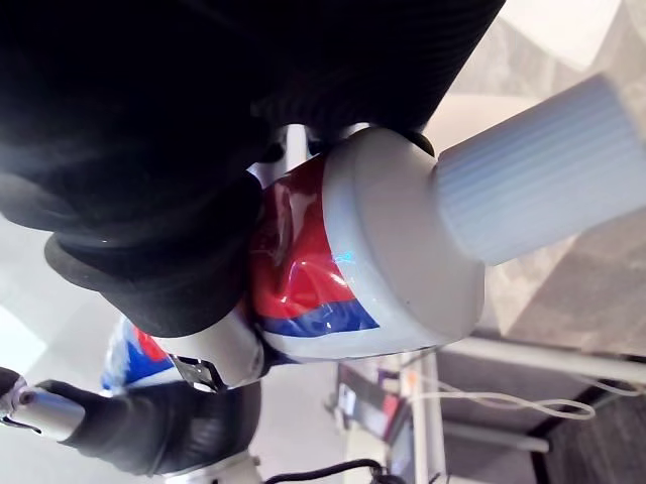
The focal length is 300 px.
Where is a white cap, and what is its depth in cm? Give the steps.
Location: (535, 160)
Edge pixels: (512, 117), (571, 234)
Apparent span = √((571 − 512)² + (234 − 117)²) = 131 px
Real span ≈ 2.7 cm
Depth = focal length × real span ÷ apparent span = 300 × 2.7 ÷ 131 = 6.2 cm
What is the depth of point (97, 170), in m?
0.044
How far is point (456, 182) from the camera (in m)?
0.066
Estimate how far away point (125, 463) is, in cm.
15.7
